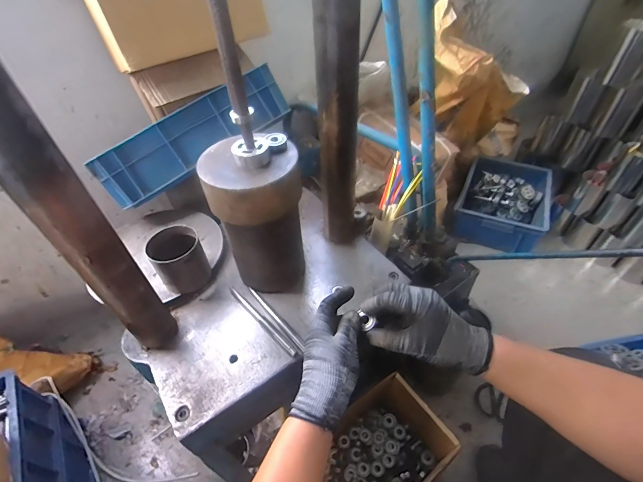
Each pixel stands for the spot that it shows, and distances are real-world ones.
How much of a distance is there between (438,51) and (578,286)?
0.890m

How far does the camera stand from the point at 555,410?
1.268ft

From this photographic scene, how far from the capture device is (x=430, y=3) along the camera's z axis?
0.514 metres

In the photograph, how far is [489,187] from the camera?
129.0 cm

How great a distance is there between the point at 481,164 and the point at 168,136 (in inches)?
46.67

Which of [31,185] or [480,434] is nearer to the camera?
[31,185]

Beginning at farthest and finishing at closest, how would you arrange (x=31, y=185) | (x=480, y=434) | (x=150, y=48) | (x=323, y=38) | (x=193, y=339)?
1. (x=480, y=434)
2. (x=150, y=48)
3. (x=193, y=339)
4. (x=323, y=38)
5. (x=31, y=185)

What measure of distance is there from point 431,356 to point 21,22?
3.215ft

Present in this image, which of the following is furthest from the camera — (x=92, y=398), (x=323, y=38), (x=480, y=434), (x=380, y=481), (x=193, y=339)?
(x=92, y=398)

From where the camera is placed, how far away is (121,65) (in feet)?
2.238

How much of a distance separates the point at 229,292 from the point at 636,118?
1.372 m

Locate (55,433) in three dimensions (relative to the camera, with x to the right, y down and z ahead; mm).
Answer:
(-576, 416, 735)

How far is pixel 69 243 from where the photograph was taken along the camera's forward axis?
0.394 metres

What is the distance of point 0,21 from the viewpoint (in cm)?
66.5

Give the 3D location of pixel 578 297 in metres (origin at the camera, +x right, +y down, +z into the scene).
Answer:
(0.836, 0.183, 1.110)

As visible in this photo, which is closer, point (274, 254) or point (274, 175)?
point (274, 175)

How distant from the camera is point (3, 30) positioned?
0.674 metres

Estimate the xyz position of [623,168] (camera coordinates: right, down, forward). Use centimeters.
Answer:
(88.8, -21.4, 100.4)

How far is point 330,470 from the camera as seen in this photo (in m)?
0.772

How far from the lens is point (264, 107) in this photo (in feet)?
2.521

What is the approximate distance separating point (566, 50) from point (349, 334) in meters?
2.301

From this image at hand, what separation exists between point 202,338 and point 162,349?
6.5 cm

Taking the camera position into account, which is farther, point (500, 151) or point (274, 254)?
point (500, 151)
